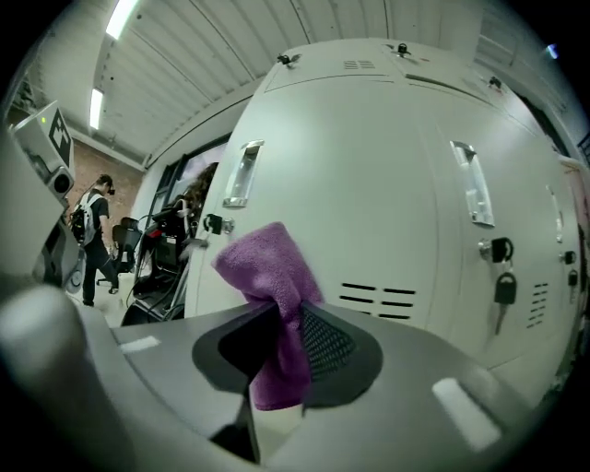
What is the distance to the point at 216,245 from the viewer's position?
17.0 centimetres

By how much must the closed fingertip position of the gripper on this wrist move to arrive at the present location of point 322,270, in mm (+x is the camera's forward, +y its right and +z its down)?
(17, 34, -19)

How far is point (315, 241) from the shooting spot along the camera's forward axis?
5.15 inches

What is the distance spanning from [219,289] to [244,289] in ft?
0.239

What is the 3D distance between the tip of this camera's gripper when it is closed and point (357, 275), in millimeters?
66

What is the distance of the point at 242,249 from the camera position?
4.26 inches

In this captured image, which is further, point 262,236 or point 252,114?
point 252,114

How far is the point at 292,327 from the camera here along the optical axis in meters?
0.103

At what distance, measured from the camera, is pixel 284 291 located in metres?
0.103

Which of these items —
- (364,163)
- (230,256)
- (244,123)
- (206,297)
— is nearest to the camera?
(230,256)

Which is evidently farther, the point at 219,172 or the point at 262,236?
the point at 219,172

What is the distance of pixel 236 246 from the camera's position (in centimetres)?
10.9

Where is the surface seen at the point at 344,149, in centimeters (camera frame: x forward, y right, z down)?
(13.9, 5.8, -9.5)

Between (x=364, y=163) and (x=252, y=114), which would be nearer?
(x=364, y=163)

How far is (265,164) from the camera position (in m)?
0.170

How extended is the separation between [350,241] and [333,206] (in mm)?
38

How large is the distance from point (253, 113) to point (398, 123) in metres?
0.246

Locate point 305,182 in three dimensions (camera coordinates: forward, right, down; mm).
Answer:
(146, 14, -56)

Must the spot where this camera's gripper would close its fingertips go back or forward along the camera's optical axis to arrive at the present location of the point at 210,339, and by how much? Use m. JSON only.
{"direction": "back", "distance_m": 0.056}

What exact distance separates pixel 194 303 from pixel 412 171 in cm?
31.7

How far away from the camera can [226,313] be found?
77mm

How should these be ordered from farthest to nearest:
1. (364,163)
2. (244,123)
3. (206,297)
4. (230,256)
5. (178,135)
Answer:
(178,135) > (244,123) > (206,297) > (364,163) > (230,256)

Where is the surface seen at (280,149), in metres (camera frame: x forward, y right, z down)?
(0.168, -0.016, -0.111)

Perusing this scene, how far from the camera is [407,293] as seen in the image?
0.095 meters

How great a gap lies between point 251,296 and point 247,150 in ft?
0.651

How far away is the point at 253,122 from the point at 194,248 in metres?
0.237

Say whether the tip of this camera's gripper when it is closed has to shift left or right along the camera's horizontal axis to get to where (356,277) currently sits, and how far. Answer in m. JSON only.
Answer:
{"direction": "right", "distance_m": 0.062}
